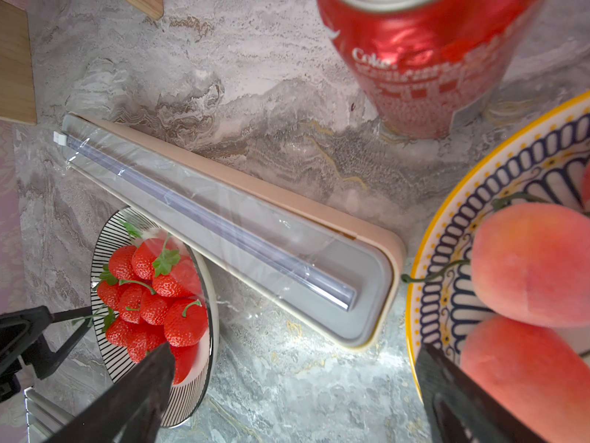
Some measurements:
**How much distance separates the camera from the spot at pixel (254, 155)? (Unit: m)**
About 0.219 meters.

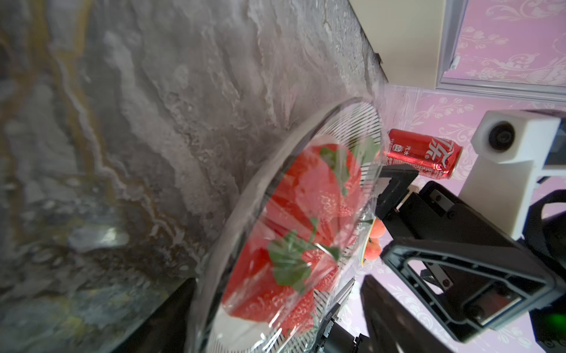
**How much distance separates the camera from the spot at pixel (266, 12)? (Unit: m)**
About 0.091 meters.

